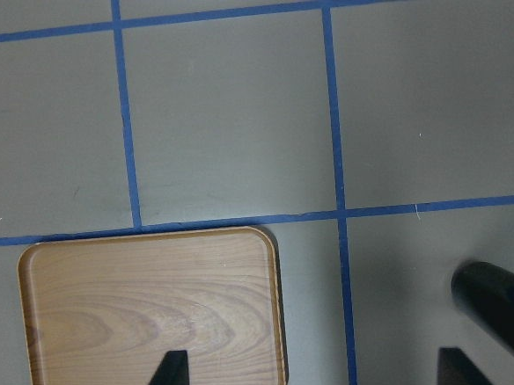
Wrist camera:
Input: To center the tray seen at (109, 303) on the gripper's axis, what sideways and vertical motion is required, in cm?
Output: 21.8cm left / 8.9cm down
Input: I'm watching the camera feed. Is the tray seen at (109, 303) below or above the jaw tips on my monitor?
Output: above
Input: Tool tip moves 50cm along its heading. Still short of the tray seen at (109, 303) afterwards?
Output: nope
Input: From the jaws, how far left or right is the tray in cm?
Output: 21.8cm left
